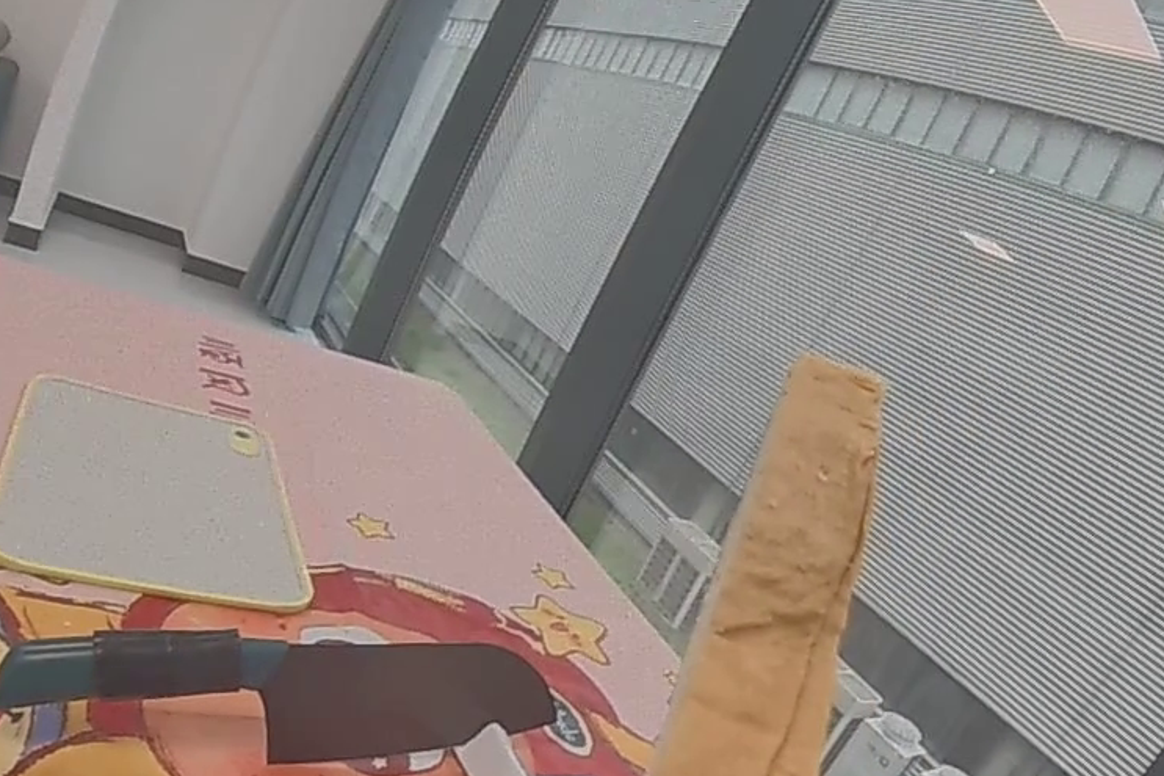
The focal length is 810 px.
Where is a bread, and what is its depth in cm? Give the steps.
Location: (760, 679)
Edges: (690, 645), (834, 694)
Size in pixels = √((834 − 690)² + (694 − 645)²) = 152 px
Physical size ≈ 1.5 cm
Distance from the camera = focal length × physical size ÷ size in pixels = 810 × 1.5 ÷ 152 = 8.0 cm
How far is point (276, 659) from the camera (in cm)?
33.8
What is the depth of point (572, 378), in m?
1.96
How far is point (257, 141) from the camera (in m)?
3.25
